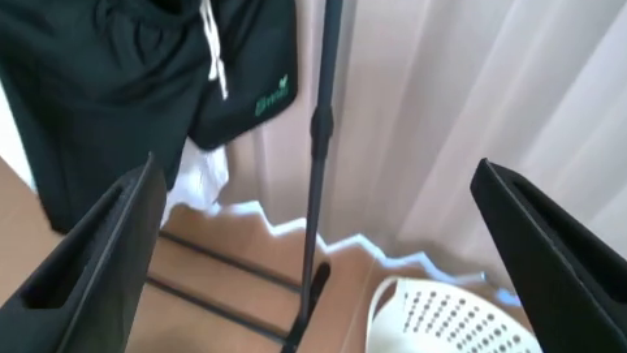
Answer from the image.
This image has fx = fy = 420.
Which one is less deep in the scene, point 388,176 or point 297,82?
point 297,82

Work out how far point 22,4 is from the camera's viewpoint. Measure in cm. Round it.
59 cm

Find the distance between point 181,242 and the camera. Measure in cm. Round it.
129 cm

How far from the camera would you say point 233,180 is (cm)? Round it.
133 cm

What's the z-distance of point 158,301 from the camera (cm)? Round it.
119 cm

